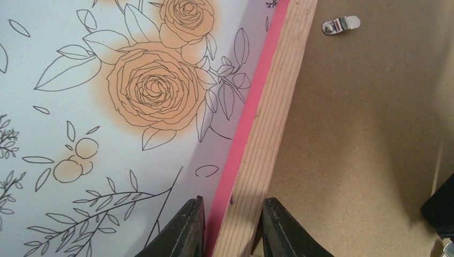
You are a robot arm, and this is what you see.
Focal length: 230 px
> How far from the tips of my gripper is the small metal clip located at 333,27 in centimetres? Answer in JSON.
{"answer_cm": 11.3}
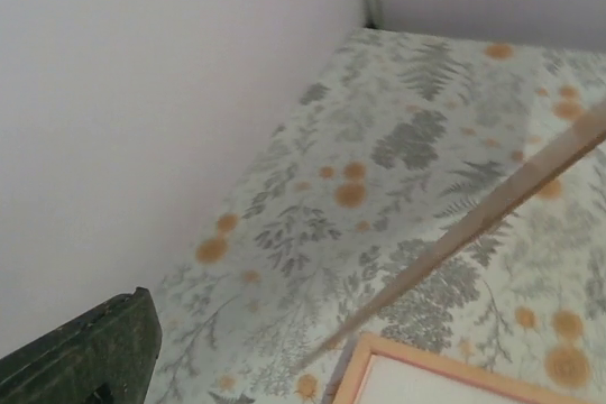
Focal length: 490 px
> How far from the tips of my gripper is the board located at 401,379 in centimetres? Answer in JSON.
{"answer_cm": 39.3}
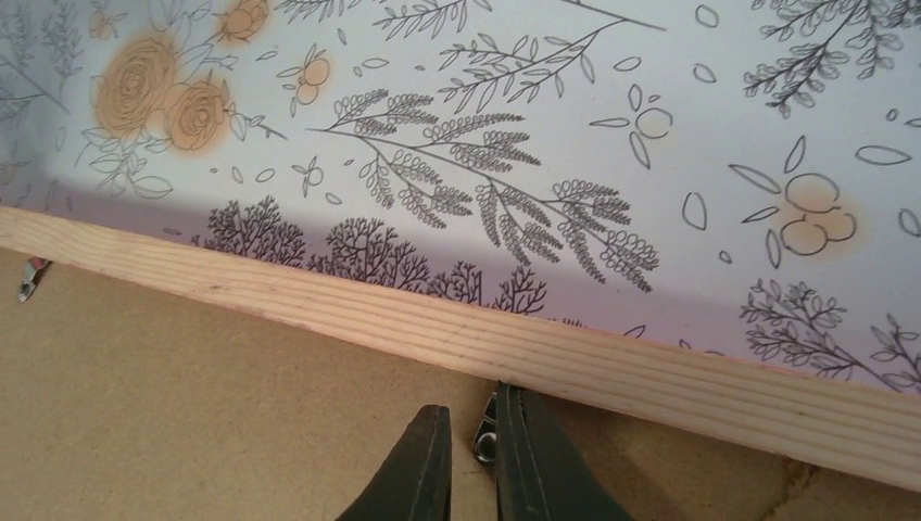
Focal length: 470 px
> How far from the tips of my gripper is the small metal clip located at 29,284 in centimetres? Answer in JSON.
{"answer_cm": 19.6}
